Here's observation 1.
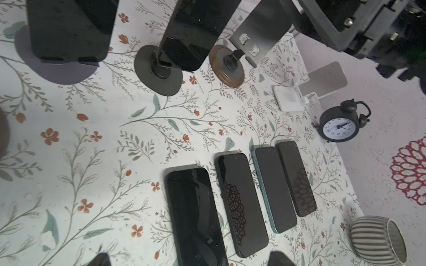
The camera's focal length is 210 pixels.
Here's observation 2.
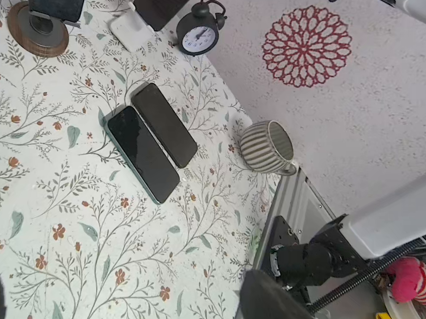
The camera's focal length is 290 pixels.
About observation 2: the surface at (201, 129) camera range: 24 inches.
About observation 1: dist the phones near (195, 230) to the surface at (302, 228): 10 inches.
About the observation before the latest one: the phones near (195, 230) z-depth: 10 inches.
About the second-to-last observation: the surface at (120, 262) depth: 8 inches.
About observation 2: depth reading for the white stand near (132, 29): 21 inches.
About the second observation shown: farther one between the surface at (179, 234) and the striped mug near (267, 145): The striped mug near (267, 145).
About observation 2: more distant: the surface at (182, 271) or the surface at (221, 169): The surface at (221, 169).
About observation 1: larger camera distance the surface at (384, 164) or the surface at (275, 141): The surface at (384, 164).
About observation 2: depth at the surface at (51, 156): 13 inches.
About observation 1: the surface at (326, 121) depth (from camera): 23 inches.
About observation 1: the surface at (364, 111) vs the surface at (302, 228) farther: The surface at (364, 111).
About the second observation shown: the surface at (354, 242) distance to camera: 21 inches.
